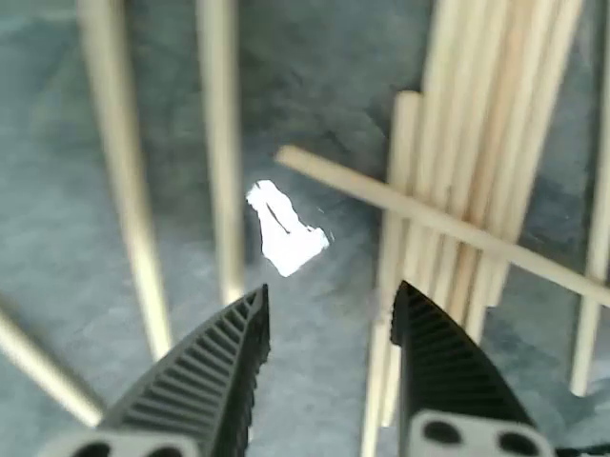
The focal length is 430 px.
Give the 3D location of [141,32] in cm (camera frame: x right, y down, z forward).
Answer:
(-2.9, -3.6, 8.1)

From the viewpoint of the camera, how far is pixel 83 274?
11.9 centimetres

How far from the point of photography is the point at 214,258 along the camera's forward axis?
0.404ft

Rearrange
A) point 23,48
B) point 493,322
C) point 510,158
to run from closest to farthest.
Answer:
point 23,48, point 510,158, point 493,322

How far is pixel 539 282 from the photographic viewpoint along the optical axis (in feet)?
0.500

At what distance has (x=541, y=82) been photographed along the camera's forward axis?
0.330 feet

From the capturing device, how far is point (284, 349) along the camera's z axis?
0.159 m

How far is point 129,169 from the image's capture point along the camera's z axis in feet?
0.328

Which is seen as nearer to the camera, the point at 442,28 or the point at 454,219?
the point at 442,28

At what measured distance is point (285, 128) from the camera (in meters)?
0.099

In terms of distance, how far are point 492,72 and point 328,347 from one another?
10.8 centimetres

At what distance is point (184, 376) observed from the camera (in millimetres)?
93

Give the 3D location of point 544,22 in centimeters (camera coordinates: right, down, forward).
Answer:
(5.2, -4.2, 9.0)

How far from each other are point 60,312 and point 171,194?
0.055 metres

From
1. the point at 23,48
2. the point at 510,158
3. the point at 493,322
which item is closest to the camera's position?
the point at 23,48

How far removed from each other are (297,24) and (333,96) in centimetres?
1.7

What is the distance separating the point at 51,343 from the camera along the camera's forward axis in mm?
136

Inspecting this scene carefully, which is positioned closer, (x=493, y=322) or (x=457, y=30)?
(x=457, y=30)

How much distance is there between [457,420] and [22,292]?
4.47 inches

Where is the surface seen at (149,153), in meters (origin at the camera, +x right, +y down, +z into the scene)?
(-0.033, -0.016, 0.098)

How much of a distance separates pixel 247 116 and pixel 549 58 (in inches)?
2.70

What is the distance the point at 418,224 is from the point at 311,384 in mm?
90

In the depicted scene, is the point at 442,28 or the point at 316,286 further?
the point at 316,286
